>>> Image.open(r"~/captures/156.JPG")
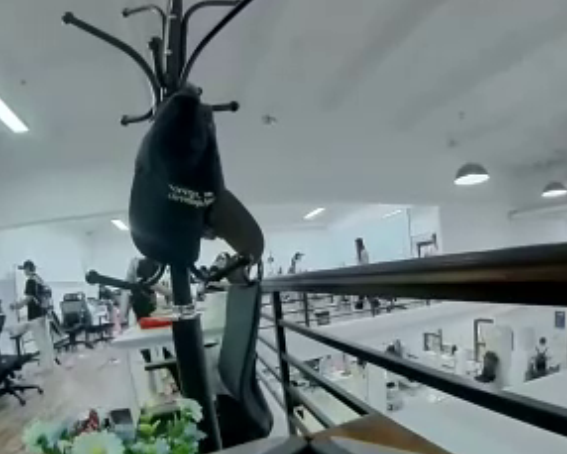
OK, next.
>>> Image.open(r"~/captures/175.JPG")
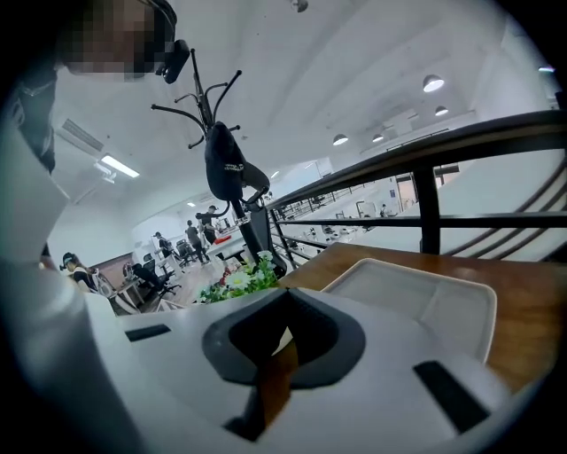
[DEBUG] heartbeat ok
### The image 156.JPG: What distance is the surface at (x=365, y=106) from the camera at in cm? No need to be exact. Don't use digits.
Four hundred twenty-six centimetres.

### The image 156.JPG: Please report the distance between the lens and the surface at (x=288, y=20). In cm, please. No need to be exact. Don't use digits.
Two hundred ninety centimetres.

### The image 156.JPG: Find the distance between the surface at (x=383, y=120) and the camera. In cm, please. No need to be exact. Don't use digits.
Four hundred fifty centimetres.

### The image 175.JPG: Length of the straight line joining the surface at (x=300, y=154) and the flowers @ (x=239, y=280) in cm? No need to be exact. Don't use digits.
Four hundred seventy-six centimetres.

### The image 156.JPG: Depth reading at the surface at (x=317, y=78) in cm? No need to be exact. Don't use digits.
Three hundred seventy-seven centimetres.

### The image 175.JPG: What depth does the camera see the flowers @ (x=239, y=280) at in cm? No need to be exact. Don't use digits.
Twenty-nine centimetres.

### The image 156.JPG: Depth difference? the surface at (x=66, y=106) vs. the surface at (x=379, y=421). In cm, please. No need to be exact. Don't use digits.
Two hundred ninety-one centimetres.

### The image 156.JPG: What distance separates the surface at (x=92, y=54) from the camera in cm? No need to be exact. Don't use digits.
Two hundred seventy-five centimetres.

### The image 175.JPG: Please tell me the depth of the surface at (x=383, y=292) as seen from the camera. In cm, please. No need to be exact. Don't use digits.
Twenty-two centimetres.

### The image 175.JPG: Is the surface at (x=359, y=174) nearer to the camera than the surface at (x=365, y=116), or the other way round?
The surface at (x=359, y=174).

